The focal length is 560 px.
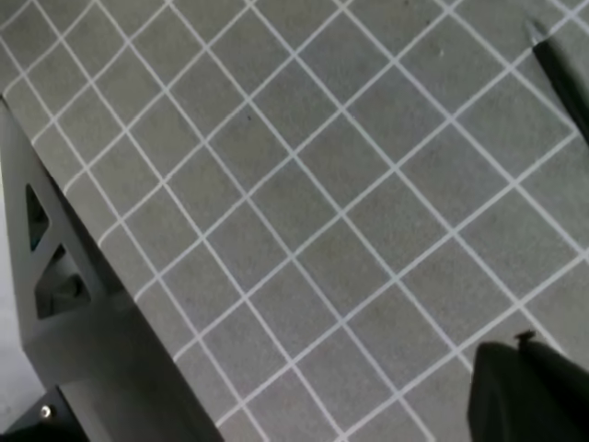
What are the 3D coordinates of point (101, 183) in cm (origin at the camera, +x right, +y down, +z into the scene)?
(-12.6, -3.7, 38.7)

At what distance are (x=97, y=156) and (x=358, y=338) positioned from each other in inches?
8.61

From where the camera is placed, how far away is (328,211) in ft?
1.072

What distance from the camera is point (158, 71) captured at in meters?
0.378

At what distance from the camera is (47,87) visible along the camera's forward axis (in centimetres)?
40.9

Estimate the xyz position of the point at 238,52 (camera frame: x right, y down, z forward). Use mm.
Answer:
(-29, -117, 357)

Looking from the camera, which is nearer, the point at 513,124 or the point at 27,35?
the point at 513,124

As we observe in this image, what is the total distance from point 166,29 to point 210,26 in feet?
0.109

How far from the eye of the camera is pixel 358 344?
31.4 cm

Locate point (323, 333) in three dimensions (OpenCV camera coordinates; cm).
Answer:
(2.2, 5.5, 32.1)

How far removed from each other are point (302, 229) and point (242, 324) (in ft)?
0.225

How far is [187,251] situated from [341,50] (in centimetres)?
15.6

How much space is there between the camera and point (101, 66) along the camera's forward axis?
394 millimetres

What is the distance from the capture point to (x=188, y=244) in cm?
35.9

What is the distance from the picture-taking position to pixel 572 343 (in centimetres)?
27.5

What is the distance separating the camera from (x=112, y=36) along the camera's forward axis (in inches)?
15.44

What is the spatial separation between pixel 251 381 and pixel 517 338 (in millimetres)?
150

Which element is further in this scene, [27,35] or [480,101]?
[27,35]

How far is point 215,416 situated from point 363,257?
13.3 centimetres

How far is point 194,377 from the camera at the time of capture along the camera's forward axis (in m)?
0.349
